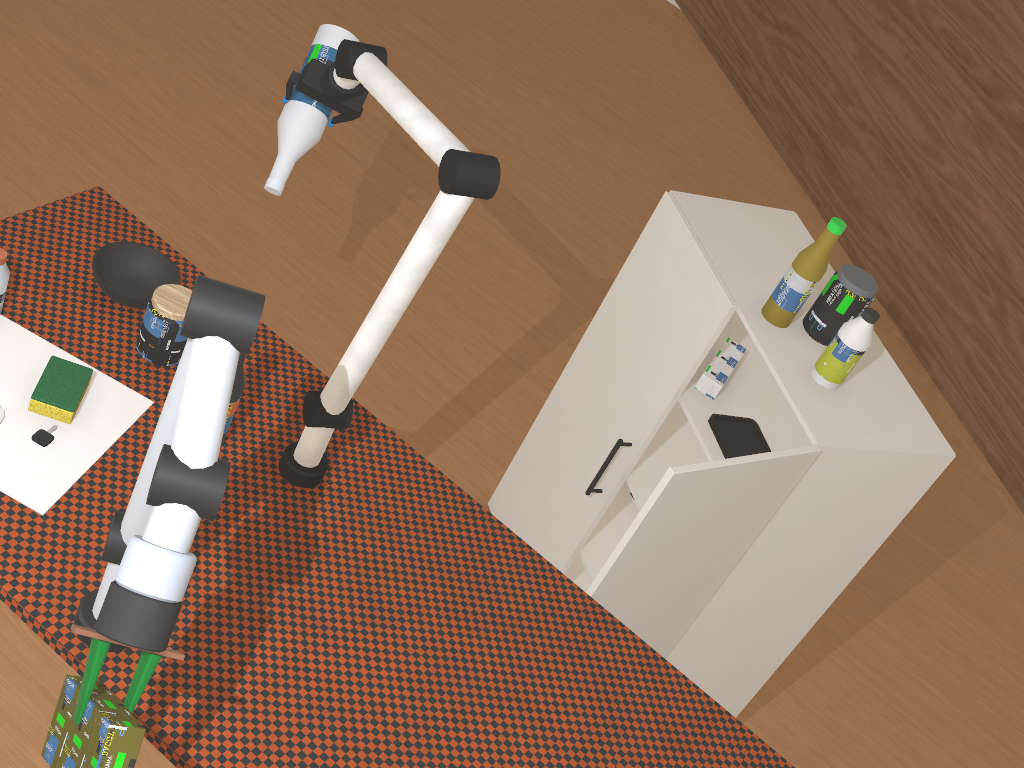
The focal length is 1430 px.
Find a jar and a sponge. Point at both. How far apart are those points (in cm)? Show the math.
Jar: pixel (164, 325), depth ≈ 229.4 cm
Sponge: pixel (60, 389), depth ≈ 218.1 cm
Difference across the image ≈ 16.6 cm
Depth difference = 229.4 − 218.1 = 11.3 cm
Straight-line distance = √(difference across the image² + depth difference²) = √(16.6² + 11.3²) = 20.1 cm
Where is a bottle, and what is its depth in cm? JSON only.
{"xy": [304, 112], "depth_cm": 236.7}
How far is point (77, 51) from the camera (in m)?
4.178
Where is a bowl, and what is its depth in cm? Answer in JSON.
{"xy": [132, 272], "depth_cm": 248.3}
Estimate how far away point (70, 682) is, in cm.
154.0
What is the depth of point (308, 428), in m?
2.227
